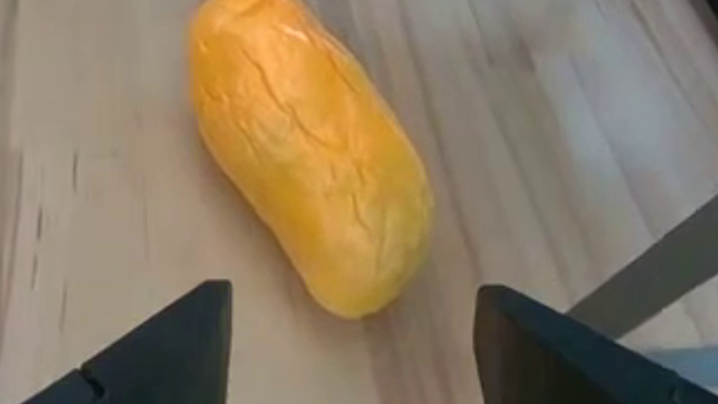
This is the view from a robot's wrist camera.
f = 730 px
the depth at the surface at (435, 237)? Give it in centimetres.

27 centimeters

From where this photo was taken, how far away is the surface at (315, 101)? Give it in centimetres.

22 centimeters

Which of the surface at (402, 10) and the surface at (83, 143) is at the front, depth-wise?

the surface at (83, 143)

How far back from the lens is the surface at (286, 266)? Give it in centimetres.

24 centimeters

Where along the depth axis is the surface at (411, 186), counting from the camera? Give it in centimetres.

22 centimeters

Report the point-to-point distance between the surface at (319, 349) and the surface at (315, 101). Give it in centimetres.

8 centimeters

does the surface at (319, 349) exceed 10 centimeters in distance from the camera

yes

